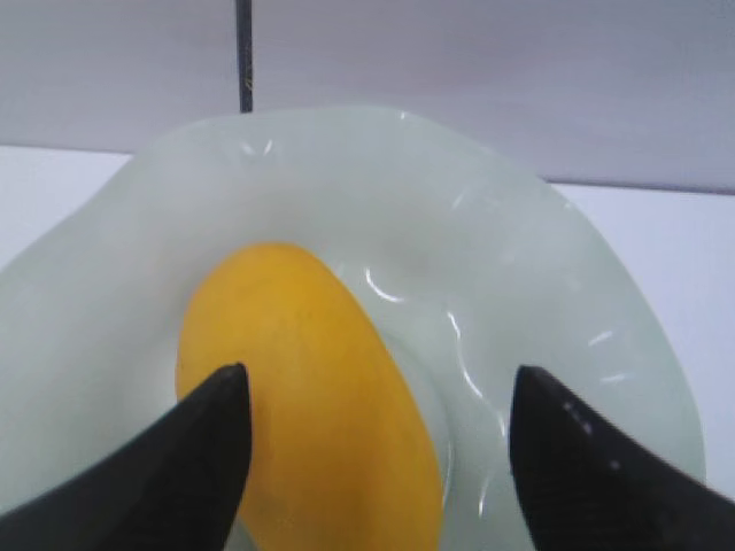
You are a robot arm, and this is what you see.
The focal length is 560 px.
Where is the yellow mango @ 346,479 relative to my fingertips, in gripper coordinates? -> 8 mm left; 36 mm down; 17 mm forward.
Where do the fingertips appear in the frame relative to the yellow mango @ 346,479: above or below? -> Above.
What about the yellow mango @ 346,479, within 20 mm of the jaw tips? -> No.
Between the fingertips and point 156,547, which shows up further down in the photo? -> Point 156,547.
